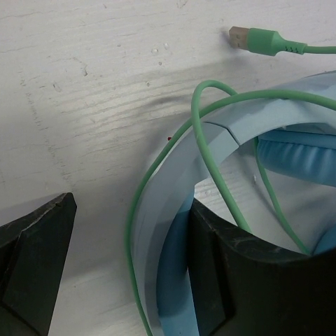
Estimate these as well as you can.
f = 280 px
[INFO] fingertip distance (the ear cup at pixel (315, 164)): 9.3 centimeters
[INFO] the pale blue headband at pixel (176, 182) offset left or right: 2.2 centimeters right
